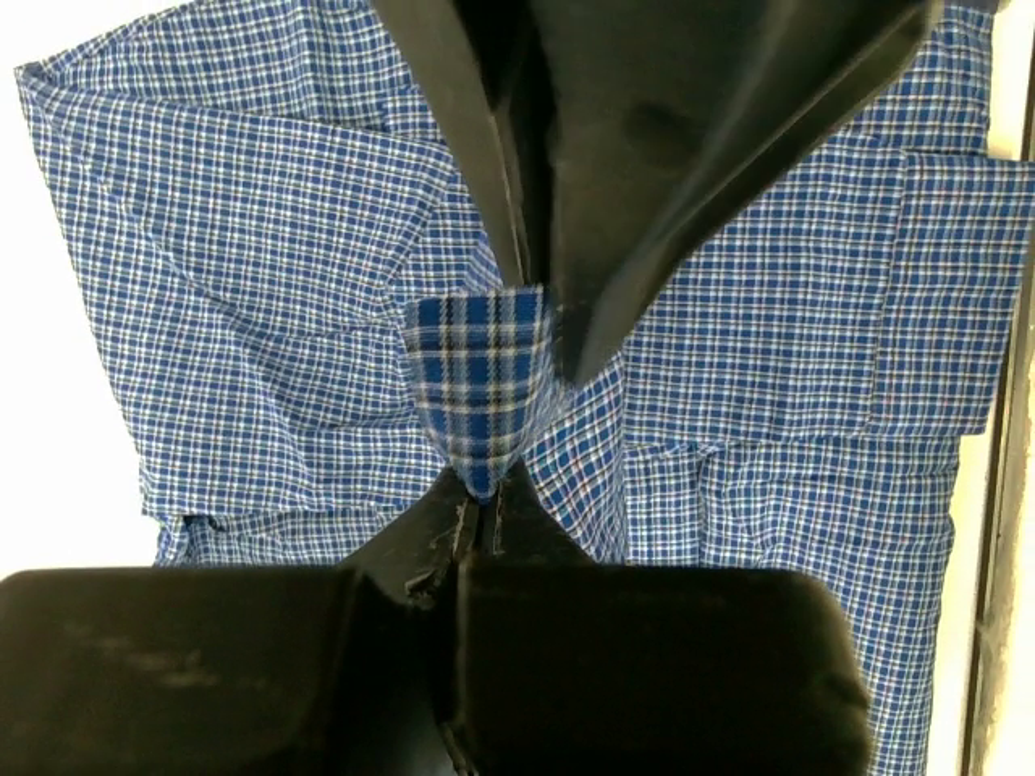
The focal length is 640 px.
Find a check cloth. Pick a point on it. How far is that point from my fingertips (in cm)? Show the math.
Where the fingertips would meet: pixel (491, 465), depth ≈ 14.9 cm
Check cloth: pixel (282, 259), depth ≈ 30.5 cm
Forward = object depth − fingertip depth = 30.5 − 14.9 = 15.6 cm
Right of the fingertips ≈ -10.7 cm
Down from the fingertips ≈ -8.1 cm
Distance = √(forward² + right² + down²) = √(15.6² + (-10.7)² + (-8.1)²) = 20.6 cm
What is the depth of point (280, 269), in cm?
30.6
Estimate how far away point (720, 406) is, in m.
0.285
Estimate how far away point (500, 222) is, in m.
0.096
